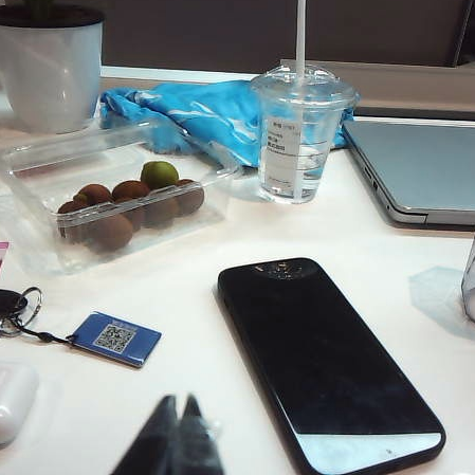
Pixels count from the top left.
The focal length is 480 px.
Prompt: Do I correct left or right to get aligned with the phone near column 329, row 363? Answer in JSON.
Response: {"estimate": "right"}

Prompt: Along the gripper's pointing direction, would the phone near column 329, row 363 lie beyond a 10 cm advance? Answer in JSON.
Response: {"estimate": true}

